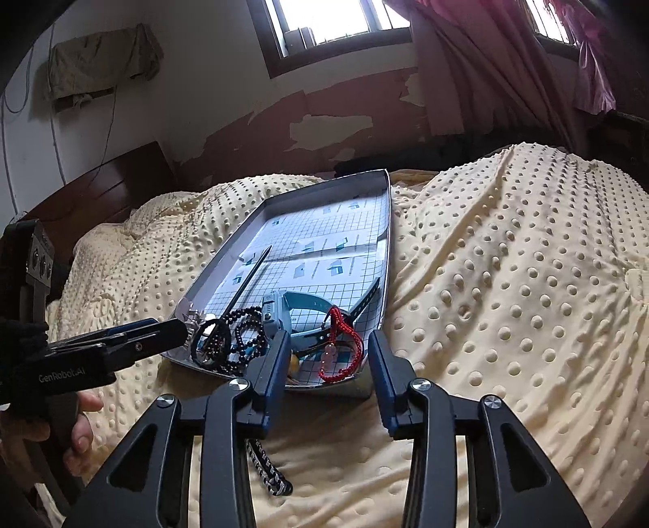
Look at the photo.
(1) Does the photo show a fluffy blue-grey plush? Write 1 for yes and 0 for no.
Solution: 0
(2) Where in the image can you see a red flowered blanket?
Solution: This photo doesn't show any red flowered blanket.
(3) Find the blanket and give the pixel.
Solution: (506, 284)
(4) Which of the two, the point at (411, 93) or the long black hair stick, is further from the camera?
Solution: Of the point at (411, 93) and the long black hair stick, the one sitting further away is the point at (411, 93).
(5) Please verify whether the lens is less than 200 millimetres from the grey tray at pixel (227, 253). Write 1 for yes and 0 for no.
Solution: 0
